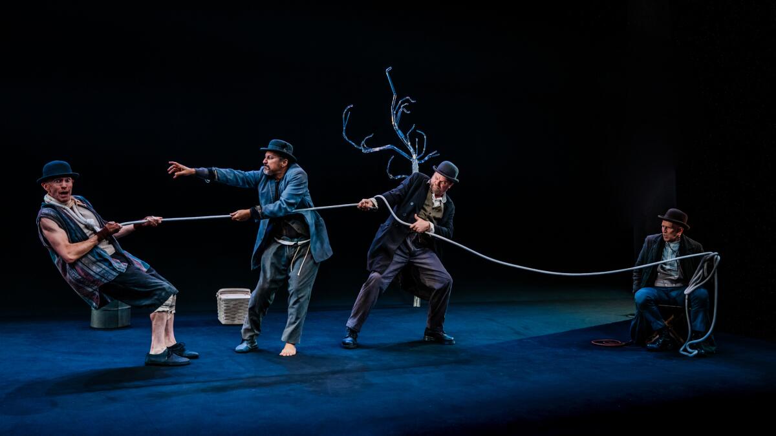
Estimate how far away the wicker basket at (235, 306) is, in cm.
559.8
